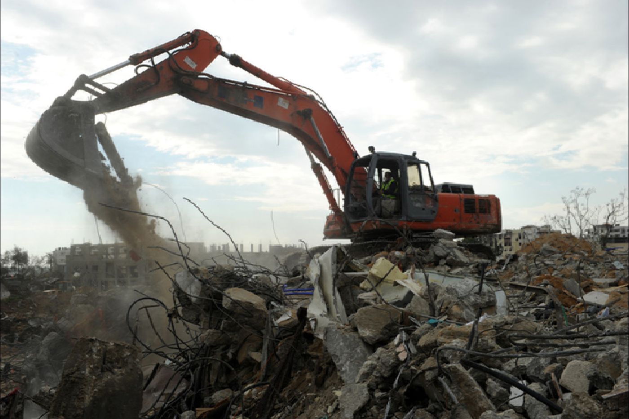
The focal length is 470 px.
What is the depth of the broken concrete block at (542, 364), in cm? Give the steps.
Endpoints: (541, 350), (541, 381)
Actual size ≈ 18.5 cm
Size in the image = 381 − 350 = 31 px
Distance from the camera = focal length × actual size / size in the image = 470 × 18.5 / 31 = 280.5 cm
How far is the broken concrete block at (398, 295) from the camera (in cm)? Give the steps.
Endpoints: (378, 288), (410, 301)
Actual size ≈ 32.8 cm
Size in the image = √((410 − 378)² + (301 − 288)²) = 35 px
Distance from the camera = focal length × actual size / size in the image = 470 × 32.8 / 35 = 440.5 cm
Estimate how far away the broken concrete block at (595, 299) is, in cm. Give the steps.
Endpoints: (581, 296), (609, 299)
Actual size ≈ 26.4 cm
Size in the image = √((609 − 581)² + (299 − 296)²) = 28 px
Distance from the camera = focal length × actual size / size in the image = 470 × 26.4 / 28 = 443.1 cm
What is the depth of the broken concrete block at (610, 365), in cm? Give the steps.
Endpoints: (613, 347), (613, 380)
Actual size ≈ 17.7 cm
Size in the image = 380 − 347 = 33 px
Distance from the camera = focal length × actual size / size in the image = 470 × 17.7 / 33 = 252.1 cm
